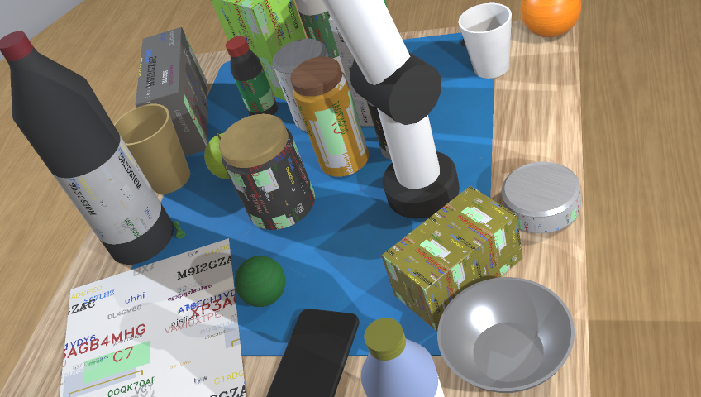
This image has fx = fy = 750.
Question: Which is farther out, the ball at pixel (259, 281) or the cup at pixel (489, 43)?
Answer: the cup

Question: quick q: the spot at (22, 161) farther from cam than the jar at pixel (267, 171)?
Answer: yes

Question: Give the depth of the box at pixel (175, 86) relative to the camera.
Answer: 101.7 cm

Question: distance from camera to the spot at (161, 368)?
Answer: 82.2 cm

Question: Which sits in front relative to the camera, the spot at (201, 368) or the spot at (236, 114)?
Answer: the spot at (201, 368)

